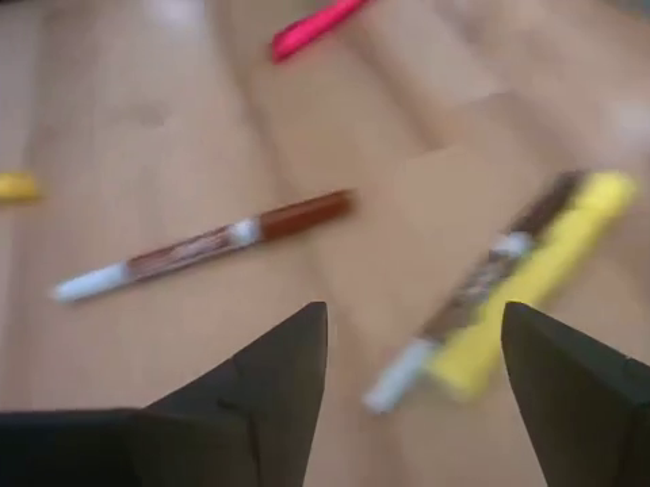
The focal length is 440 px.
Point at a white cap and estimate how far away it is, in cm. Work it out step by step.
Location: (107, 277)
Opposite edges: (53, 297), (126, 272)
Span in the image = sqrt((126 - 53)**2 + (297 - 272)**2) = 77 px
True span ~ 3.5 cm
Distance from the camera = focal length * true span / span in the image = 440 * 3.5 / 77 = 20.0 cm
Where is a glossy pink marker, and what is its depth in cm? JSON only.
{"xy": [306, 29], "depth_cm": 28.6}
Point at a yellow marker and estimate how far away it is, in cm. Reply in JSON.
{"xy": [8, 187], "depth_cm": 22.5}
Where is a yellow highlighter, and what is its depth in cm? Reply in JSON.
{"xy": [463, 364], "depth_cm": 15.0}
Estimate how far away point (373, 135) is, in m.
0.236
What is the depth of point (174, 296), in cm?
19.0
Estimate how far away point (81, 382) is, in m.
0.172
